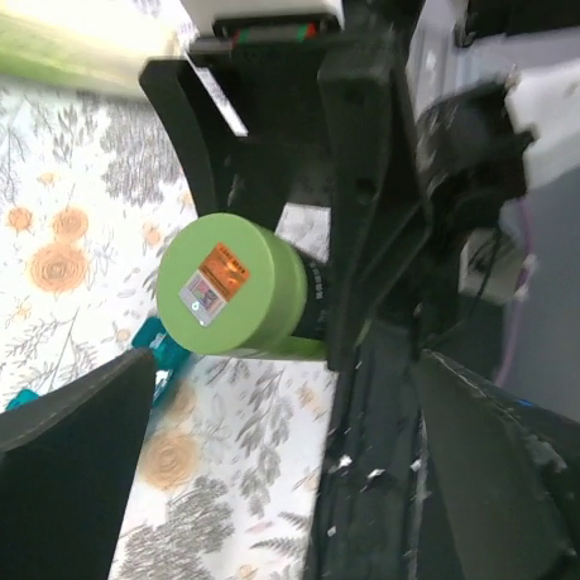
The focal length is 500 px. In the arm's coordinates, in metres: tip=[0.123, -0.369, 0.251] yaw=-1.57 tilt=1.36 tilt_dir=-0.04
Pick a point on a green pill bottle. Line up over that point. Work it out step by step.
Green pill bottle: at (240, 295)
Spot straight below the gripper: (226, 475)
Error right in the image ≈ -0.015 m, ignoring height (the point only appears right of the landing spot because of the viewpoint)
Error up in the image ≈ 0.025 m
Image right, in the arm's axes = (cos(yaw), sin(yaw)) = (cos(-1.57), sin(-1.57)) = (0.001, -1.000)
Image up, in the arm's axes = (-sin(yaw), cos(yaw)) = (1.000, 0.001)
Move = error right × image right + error up × image up = -0.015 × (0.001, -1.000) + 0.025 × (1.000, 0.001) = (0.025, 0.015) m
New position = tip + move = (0.123, -0.369) + (0.025, 0.015) = (0.148, -0.354) m
Length of the move = √(0.025² + 0.015²) = 0.029 m
Already lined up (within 0.02 m)? 0.029 ≥ 0.02, so no
